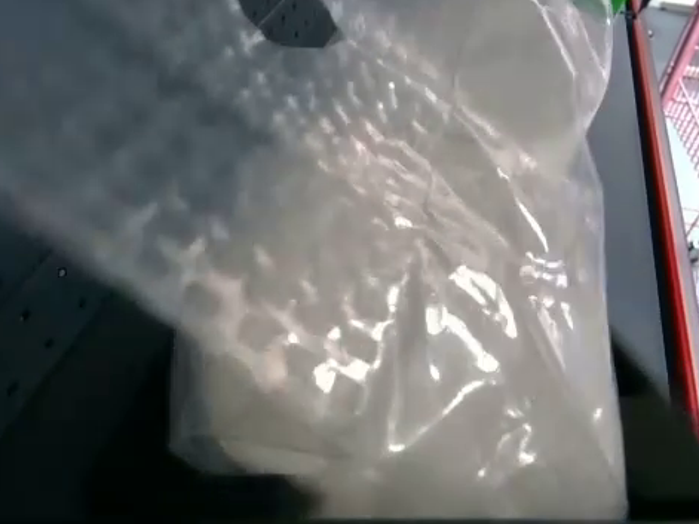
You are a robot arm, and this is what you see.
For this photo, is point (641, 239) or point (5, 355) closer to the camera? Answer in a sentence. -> Between point (641, 239) and point (5, 355), the one that comes first in depth is point (5, 355).
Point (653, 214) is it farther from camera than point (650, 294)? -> Yes
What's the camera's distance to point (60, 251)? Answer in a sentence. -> Along the camera's viewing axis, point (60, 251) is 22.0 centimetres out.
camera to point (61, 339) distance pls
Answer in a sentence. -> Point (61, 339) is at a depth of 23.2 centimetres.
